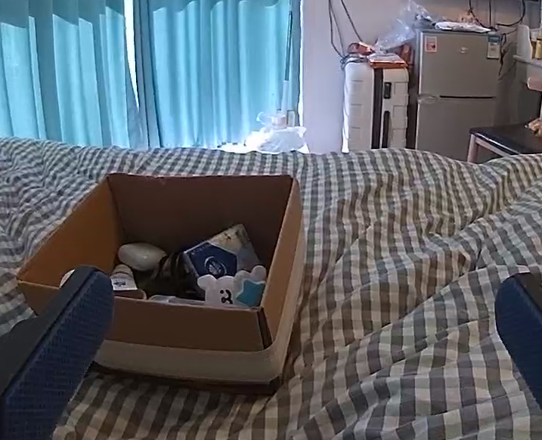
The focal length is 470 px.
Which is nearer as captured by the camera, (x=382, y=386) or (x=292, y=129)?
(x=382, y=386)

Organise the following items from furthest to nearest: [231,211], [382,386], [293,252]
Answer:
[231,211]
[293,252]
[382,386]

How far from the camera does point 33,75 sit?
1464 mm

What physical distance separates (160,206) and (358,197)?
264 millimetres

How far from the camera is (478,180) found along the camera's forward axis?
2.258 ft

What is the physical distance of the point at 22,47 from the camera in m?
1.360

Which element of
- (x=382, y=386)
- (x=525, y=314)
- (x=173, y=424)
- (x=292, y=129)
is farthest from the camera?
(x=292, y=129)

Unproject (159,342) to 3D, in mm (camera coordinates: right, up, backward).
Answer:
(-87, -97, -349)

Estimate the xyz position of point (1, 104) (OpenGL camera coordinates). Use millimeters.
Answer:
(-873, 329, -1289)

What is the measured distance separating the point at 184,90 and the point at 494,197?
214.2 centimetres

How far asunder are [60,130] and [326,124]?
4.515ft

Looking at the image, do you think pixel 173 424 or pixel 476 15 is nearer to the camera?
pixel 173 424

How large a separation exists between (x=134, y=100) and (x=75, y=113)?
0.677 meters

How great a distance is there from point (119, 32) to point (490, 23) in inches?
77.14

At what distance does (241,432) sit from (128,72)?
2335 millimetres

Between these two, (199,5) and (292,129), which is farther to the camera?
(199,5)

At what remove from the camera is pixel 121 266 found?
49.8cm

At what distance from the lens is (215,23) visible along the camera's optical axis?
2331 mm

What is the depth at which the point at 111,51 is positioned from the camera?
6.877ft

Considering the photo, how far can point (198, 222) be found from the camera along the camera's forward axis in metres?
0.509

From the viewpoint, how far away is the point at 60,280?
0.414 metres

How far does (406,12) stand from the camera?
2061 millimetres

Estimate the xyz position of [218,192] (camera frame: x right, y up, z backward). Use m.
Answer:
(-0.054, 0.028, -0.484)
